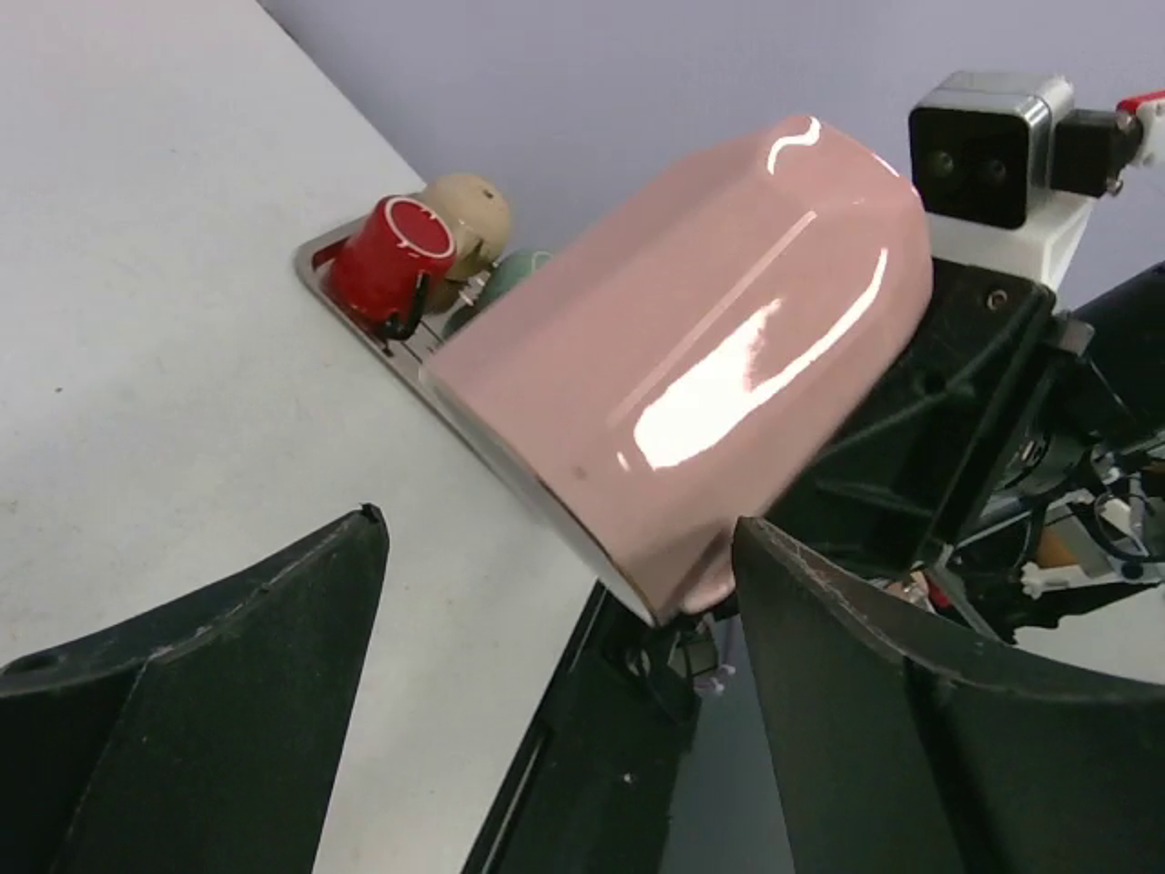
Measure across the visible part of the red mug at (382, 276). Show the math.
Actual span ≈ 11.6 cm
Edges: (357, 314), (429, 208)
Span in the image = √((429 − 357)² + (314 − 208)²) = 128 px
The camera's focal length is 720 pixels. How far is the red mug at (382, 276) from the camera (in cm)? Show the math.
Distance from the camera = focal length × actual span ÷ span in the image = 720 × 11.6 ÷ 128 = 65.2 cm
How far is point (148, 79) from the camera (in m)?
0.622
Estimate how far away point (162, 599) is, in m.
0.417
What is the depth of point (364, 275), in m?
0.625
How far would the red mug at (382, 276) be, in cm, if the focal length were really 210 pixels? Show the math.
Distance from the camera = focal length × actual span ÷ span in the image = 210 × 11.6 ÷ 128 = 19.0 cm
